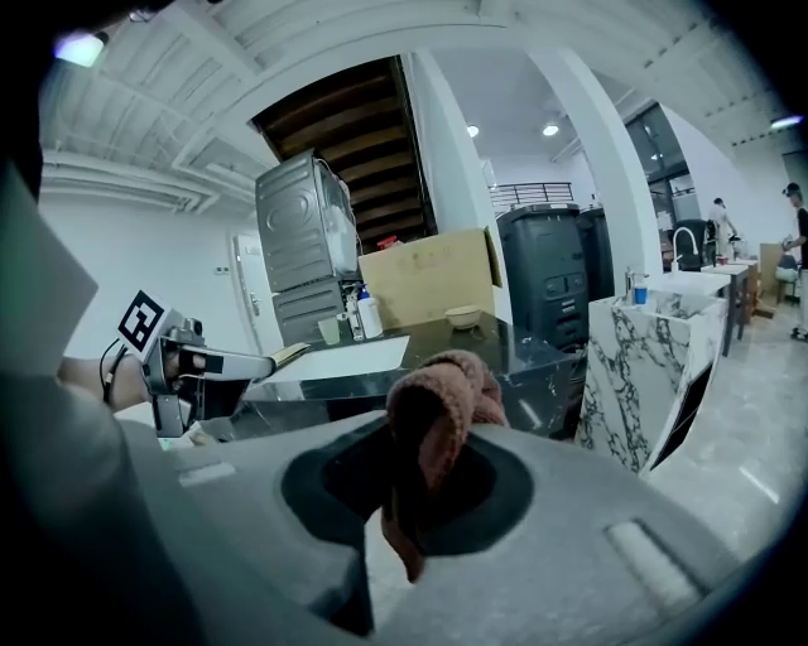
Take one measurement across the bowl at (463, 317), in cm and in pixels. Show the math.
True size ≈ 9.2 cm
Edges: (447, 317), (479, 317)
Size in the image = 479 − 447 = 32 px
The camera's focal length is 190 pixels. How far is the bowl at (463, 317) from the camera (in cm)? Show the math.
Distance from the camera = focal length × true size ÷ size in the image = 190 × 9.2 ÷ 32 = 54.6 cm
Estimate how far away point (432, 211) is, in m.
2.423
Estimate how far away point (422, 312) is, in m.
0.789
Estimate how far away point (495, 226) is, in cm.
85.5
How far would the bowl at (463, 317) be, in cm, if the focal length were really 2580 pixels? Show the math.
Distance from the camera = focal length × true size ÷ size in the image = 2580 × 9.2 ÷ 32 = 741.7 cm
